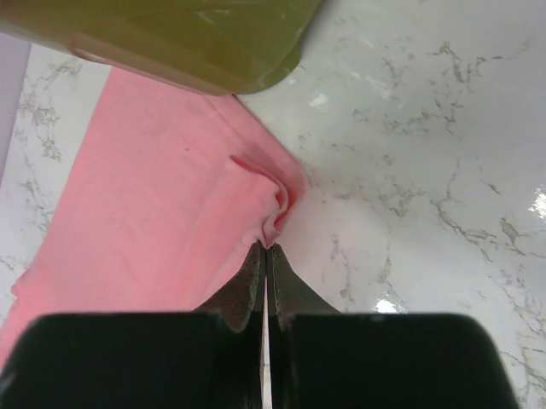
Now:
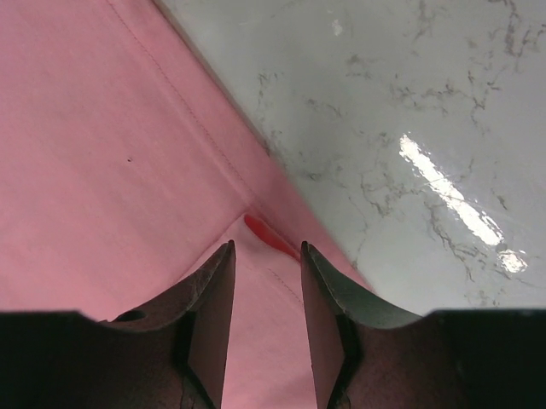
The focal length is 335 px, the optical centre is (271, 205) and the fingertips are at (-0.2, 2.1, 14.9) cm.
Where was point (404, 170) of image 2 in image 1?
[408, 179]
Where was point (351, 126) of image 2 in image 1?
[363, 155]
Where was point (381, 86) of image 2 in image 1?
[377, 124]
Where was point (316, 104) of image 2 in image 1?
[337, 146]
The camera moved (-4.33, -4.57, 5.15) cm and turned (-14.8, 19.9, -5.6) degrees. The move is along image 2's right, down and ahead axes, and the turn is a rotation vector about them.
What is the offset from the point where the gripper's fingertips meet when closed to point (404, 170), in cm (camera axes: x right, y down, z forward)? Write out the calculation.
Same point in image 1: (408, 179)
Lens distortion: small
With the camera's turn undone = (408, 179) rotated by (14.8, -19.9, 5.6) degrees = (294, 101)
Parallax in x = 294 − 404 = -110 px
Pixels from centre = 294 − 271 = 23 px
Depth = (focal length × move right − pixels from centre × move ahead) ÷ parallax = (335 × (-4.33) − 23 × 5.15) ÷ (-110) = (-1450.55 − 118.45) ÷ (-110) = -1569 ÷ (-110) = 14.3 cm
Right of the camera = (x − centre x) × depth ÷ focal length = (404 − 271) × 14.3 ÷ 335 = 5.7 cm
Down from the camera = (y − centre y) × depth ÷ focal length = (170 − 205) × 14.3 ÷ 335 = -1.5 cm
Offset = (right, down, depth) − fingertips = (5.7, -1.5, 14.3) − (-0.2, 2.1, 14.9) = (5.9, -3.6, -0.6) cm
Between the fingers? no
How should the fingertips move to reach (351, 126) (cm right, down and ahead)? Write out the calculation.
Same point in image 1: (363, 155)
Lens distortion: small
With the camera's turn undone = (363, 155) rotated by (14.8, -19.9, 5.6) degrees = (255, 68)
Parallax in x = 255 − 351 = -96 px
Pixels from centre = 255 − 271 = -16 px
Depth = (focal length × move right − pixels from centre × move ahead) ÷ parallax = (335 × (-4.33) − (-16) × 5.15) ÷ (-96) = (-1450.55 − (-82.4)) ÷ (-96) = -1368.15 ÷ (-96) = 14.3 cm
Right of the camera = (x − centre x) × depth ÷ focal length = (351 − 271) × 14.3 ÷ 335 = 3.4 cm
Down from the camera = (y − centre y) × depth ÷ focal length = (126 − 205) × 14.3 ÷ 335 = -3.4 cm
Offset = (right, down, depth) − fingertips = (3.4, -3.4, 14.3) − (-0.2, 2.1, 14.9) = (3.6, -5.5, -0.6) cm
Between the fingers? no
